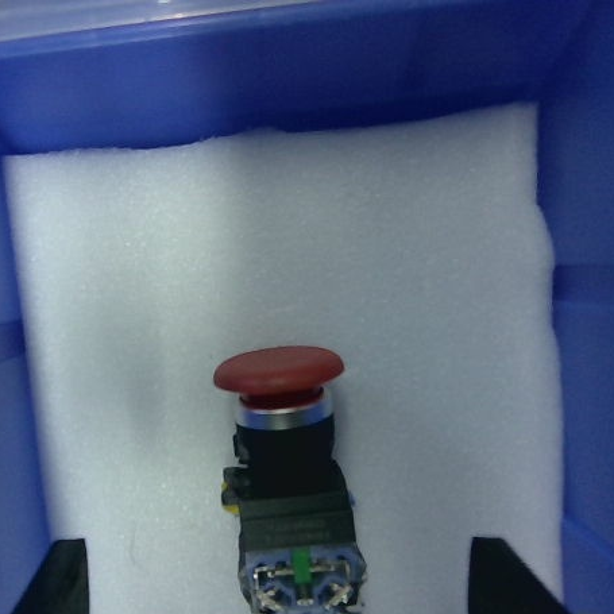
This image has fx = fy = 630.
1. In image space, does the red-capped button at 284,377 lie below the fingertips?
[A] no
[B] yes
A
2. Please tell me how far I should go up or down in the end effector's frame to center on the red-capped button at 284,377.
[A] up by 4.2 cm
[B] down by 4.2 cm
A
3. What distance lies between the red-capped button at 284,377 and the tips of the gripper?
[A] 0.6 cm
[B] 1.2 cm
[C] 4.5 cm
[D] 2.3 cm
C
